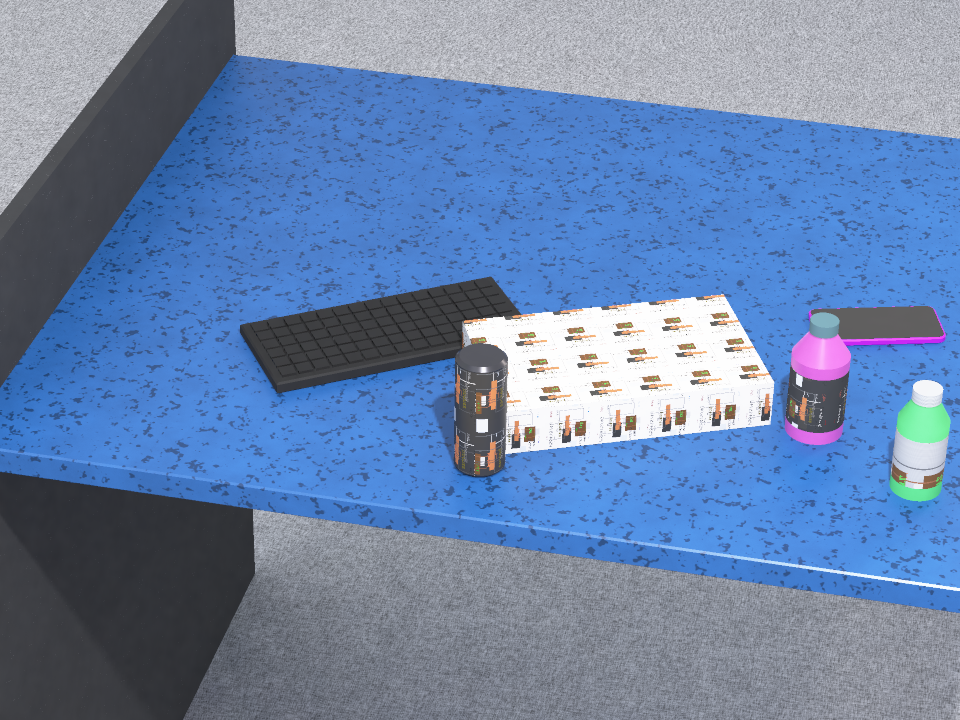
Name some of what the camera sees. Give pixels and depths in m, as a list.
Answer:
- bottle (920, 444): 2.594 m
- box (626, 372): 2.725 m

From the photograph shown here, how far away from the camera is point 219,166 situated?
3206 millimetres

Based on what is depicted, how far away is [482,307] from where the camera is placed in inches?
114.41

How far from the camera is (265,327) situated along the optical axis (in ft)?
9.379

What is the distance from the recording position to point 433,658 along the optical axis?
3.787m

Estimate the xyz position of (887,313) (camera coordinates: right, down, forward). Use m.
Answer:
(0.459, -0.052, 2.923)

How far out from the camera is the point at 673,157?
3.247 metres

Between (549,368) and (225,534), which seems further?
(225,534)

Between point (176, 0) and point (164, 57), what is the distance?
9.0 centimetres

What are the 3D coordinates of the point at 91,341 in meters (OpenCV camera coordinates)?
(-0.428, -0.020, 2.860)

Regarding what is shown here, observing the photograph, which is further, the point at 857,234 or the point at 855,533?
the point at 857,234

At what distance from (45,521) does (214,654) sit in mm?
848

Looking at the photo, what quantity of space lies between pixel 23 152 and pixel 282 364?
7.936 ft

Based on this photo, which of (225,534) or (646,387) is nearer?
(646,387)

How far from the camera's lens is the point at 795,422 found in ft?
8.894

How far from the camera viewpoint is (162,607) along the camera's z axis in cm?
348.9

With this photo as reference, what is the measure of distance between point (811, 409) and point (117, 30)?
124.55 inches

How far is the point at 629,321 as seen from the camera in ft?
9.222
